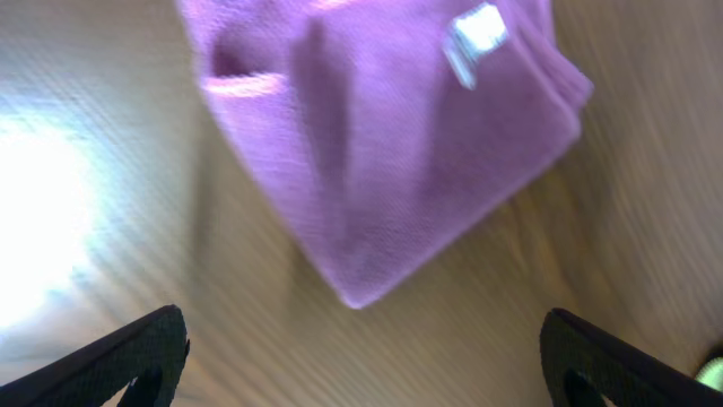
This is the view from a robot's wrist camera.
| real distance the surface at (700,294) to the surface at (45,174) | 42.8cm. |
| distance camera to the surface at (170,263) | 16.2cm. |
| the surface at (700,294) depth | 28.8cm. |
